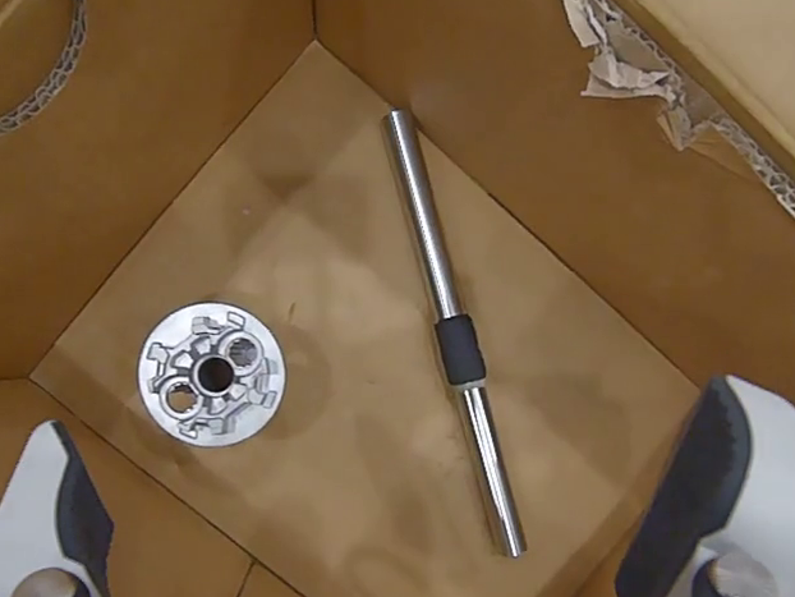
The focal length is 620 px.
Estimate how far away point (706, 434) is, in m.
0.10
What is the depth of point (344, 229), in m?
0.31
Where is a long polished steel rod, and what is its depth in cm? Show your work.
Location: (455, 335)
Opposite edges: (399, 108), (511, 557)
Apparent size = √((511 - 399)² + (557 - 108)²) = 463 px
Actual size ≈ 22.8 cm
Depth = focal length × actual size / apparent size = 620 × 22.8 / 463 = 30.5 cm
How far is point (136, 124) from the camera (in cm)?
21.8
